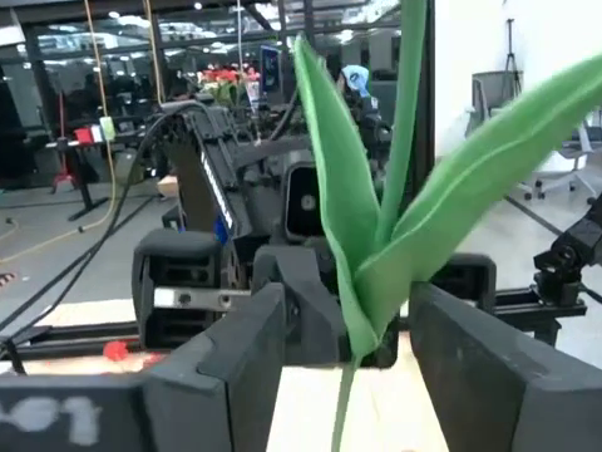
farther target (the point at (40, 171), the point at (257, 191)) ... point at (40, 171)
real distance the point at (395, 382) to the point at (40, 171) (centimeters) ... 533
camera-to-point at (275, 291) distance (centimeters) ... 10
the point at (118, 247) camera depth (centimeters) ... 341
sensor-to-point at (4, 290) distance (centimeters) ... 284
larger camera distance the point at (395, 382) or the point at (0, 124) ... point at (0, 124)
